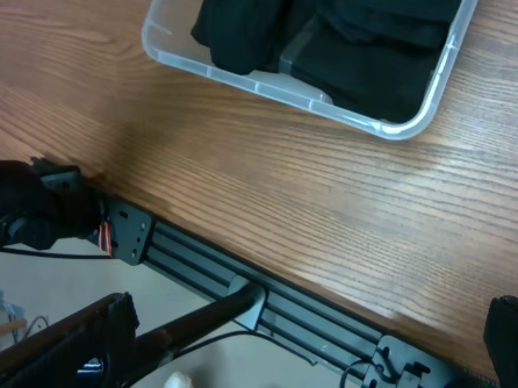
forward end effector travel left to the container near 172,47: 0.314 m.
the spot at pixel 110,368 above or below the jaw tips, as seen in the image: Below.
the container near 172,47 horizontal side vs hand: Left.
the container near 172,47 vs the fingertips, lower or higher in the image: Higher.
